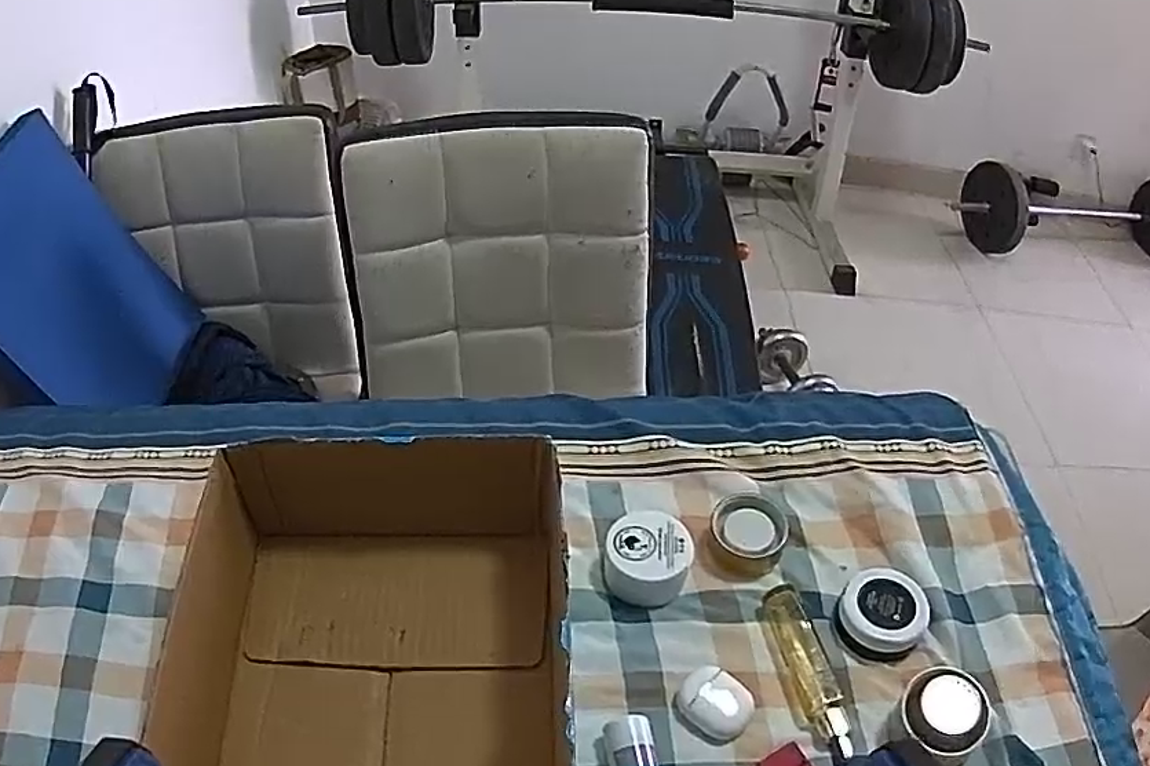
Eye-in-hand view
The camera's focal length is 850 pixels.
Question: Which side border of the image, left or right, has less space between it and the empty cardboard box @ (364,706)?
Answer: Left

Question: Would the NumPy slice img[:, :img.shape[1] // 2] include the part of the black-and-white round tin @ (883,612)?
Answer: No

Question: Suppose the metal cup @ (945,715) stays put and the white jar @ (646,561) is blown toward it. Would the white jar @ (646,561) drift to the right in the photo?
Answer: Yes

